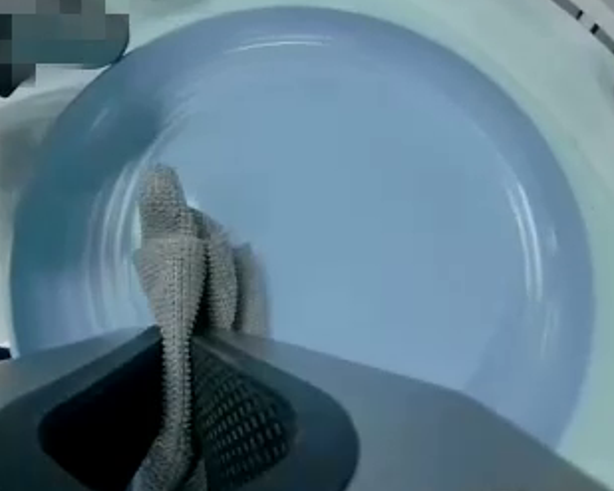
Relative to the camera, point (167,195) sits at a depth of 10.9 cm.
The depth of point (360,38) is 16.4 cm.
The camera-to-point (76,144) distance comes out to 10.4 cm.
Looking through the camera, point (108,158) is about 11.6 cm away.
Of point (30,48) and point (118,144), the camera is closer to point (30,48).
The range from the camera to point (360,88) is 17.0 cm.
